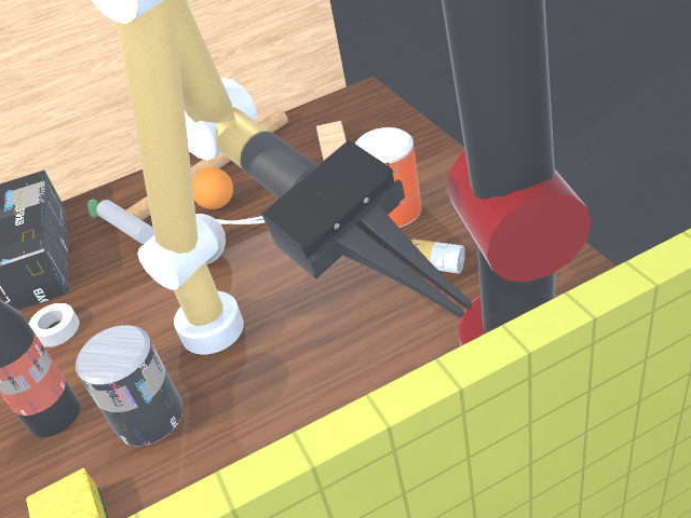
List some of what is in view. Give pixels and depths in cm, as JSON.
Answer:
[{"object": "block", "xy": [330, 137], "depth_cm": 106.4}, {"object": "bottle", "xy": [7, 350], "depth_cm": 70.4}, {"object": "battery", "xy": [443, 255], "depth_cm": 84.8}]

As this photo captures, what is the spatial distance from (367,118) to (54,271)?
0.519 metres

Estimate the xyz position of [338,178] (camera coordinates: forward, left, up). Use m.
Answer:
(0.623, 0.006, 0.068)

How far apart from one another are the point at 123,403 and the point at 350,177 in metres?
0.311

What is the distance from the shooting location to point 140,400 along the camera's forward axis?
712mm

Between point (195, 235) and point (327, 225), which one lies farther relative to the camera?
point (195, 235)

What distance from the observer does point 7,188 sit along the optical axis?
3.407 feet

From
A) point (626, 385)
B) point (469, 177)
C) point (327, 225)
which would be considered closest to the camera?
point (626, 385)

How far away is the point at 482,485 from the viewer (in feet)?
1.199

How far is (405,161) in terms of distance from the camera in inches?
34.76

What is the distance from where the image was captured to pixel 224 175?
3.338 ft

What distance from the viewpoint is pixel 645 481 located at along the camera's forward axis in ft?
1.498

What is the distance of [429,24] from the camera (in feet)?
9.270

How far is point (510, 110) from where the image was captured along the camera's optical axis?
1.770 ft

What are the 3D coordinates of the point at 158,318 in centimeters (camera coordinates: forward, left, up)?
(89.5, 22.8, -7.3)

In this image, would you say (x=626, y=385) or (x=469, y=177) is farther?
(x=469, y=177)

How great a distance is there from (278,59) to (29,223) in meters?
0.573

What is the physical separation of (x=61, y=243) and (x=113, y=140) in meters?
0.334
